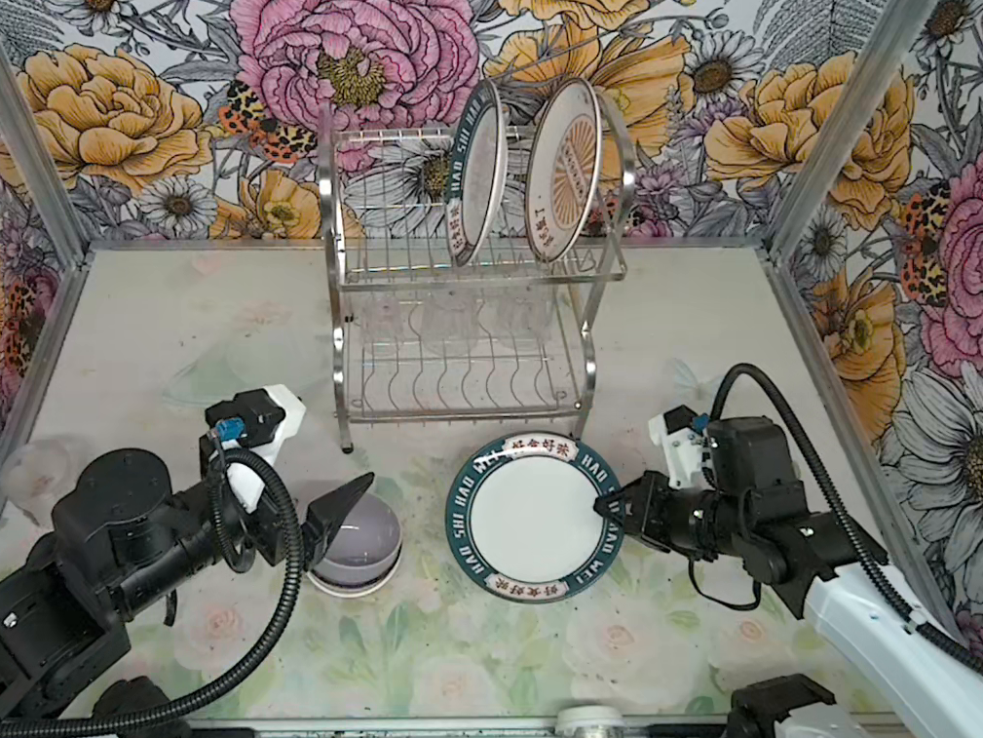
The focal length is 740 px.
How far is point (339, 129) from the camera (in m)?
1.123
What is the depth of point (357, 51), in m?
1.022
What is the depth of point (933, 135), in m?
0.939
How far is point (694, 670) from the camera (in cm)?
81.9
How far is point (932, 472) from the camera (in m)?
0.932
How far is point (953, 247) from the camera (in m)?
0.902
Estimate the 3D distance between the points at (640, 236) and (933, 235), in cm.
44.6
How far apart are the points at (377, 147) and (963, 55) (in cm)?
75.8
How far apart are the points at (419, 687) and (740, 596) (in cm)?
35.0
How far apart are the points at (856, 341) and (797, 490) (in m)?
0.567
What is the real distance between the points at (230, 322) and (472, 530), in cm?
50.8
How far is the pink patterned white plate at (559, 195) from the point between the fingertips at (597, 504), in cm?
35.3
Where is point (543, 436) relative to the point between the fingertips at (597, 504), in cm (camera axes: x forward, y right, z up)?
5.7, -5.0, 6.7
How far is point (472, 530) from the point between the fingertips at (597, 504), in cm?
14.4
